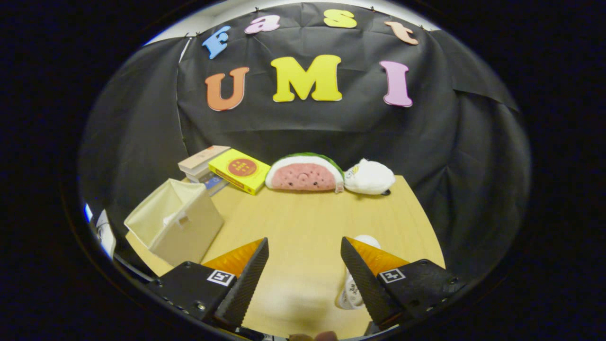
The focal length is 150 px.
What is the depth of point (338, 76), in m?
0.562
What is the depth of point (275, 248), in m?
0.343
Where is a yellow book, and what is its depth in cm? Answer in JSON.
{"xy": [234, 166], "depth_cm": 59.4}
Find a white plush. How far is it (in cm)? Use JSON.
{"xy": [369, 176], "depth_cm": 48.8}
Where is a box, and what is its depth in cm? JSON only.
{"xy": [194, 165], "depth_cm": 53.8}
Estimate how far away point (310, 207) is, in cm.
49.9
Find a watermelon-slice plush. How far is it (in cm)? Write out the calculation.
Position in the image: (306, 171)
Edge pixels: (270, 169), (343, 173)
Span in the image = sqrt((343 - 270)^2 + (173 - 169)^2) = 73 px
Physical span: about 26.1 cm
Depth = focal length * physical span / span in the image = 150 * 26.1 / 73 = 53.6 cm
